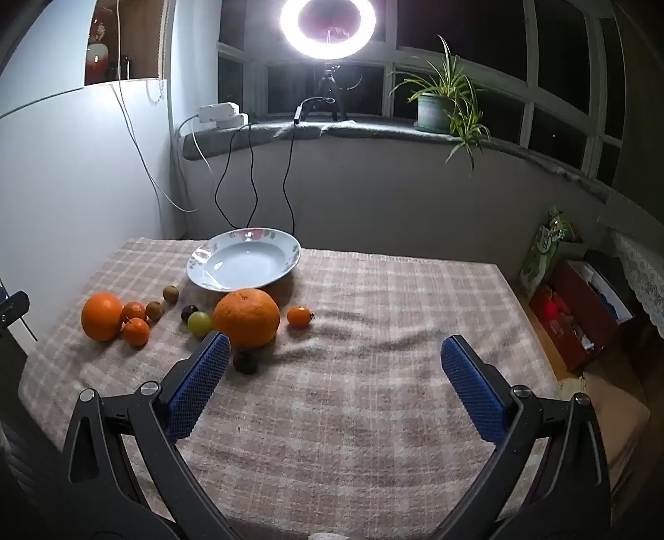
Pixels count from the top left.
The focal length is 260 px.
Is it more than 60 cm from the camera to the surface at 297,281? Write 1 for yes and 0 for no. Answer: 0
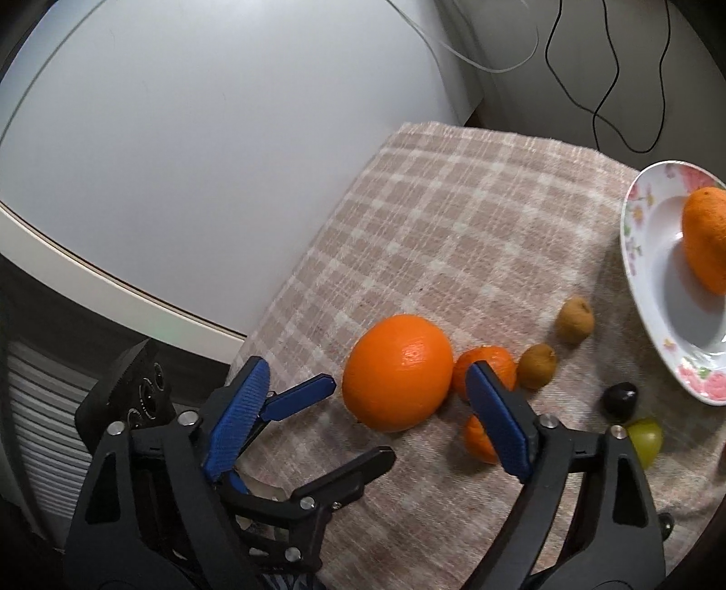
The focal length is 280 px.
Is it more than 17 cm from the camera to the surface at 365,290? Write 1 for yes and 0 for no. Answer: 1
